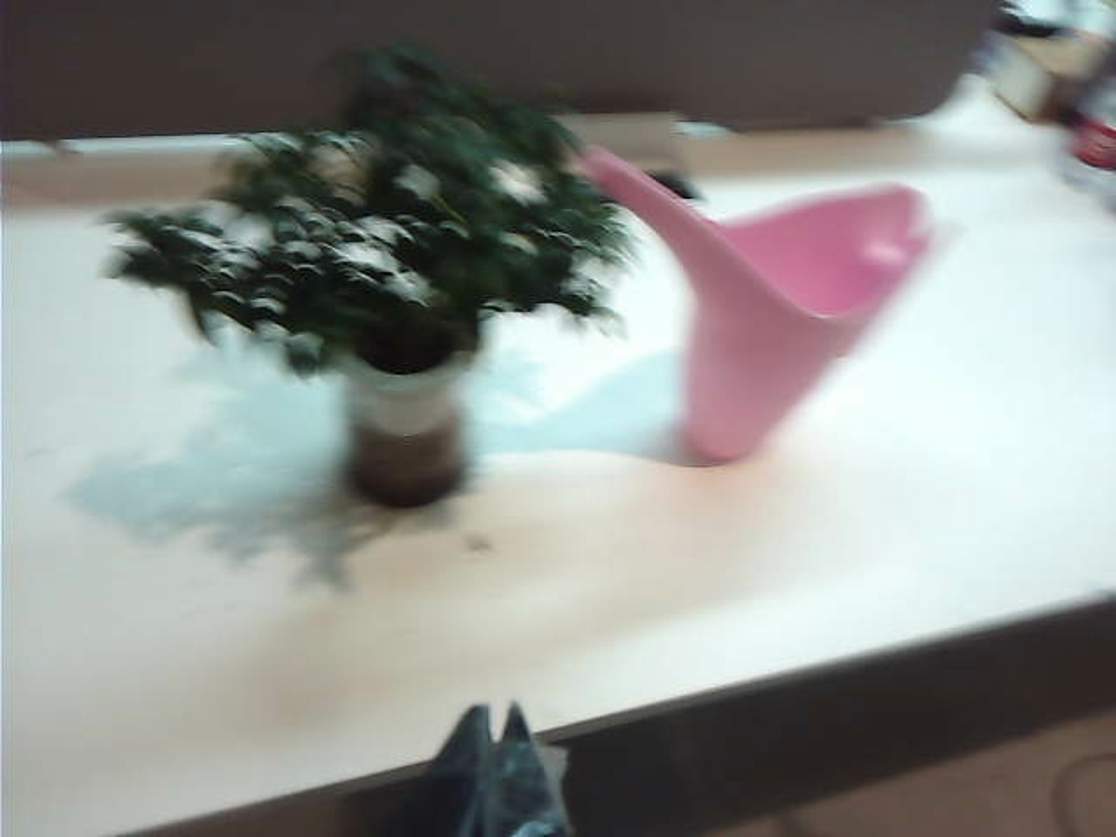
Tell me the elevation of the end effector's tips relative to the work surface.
approx. 416 mm

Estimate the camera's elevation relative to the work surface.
approx. 513 mm

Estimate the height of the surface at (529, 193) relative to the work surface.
approx. 281 mm

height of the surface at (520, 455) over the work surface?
approx. 0 mm

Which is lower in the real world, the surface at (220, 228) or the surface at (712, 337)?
the surface at (712, 337)

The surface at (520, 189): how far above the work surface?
approx. 282 mm

